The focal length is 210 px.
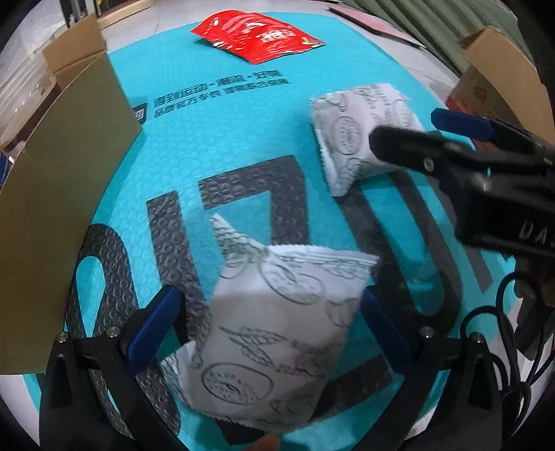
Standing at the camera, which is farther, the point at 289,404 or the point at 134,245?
the point at 134,245

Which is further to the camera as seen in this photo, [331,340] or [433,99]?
[433,99]

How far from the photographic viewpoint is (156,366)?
0.09 meters

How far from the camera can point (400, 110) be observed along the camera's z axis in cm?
10.8

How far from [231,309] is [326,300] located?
0.04 metres

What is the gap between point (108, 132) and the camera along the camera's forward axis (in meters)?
0.11

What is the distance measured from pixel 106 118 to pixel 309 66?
8.48 inches

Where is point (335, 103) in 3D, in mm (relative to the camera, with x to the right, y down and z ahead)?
(44, -81, 126)

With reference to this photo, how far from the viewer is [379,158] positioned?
0.315 feet

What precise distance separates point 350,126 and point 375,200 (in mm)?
54

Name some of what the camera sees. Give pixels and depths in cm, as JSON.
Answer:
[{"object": "teal mat", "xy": [225, 139], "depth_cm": 14.9}]

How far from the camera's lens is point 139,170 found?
0.14m

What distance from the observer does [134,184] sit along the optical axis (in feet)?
0.43

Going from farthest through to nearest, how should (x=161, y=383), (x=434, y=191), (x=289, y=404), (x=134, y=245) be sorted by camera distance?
(x=434, y=191) → (x=134, y=245) → (x=161, y=383) → (x=289, y=404)

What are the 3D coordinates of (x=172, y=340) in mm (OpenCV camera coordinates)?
(-56, 68, 99)

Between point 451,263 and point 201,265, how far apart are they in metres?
0.18

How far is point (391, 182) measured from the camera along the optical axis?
14.4cm

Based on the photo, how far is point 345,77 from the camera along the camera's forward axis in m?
0.20
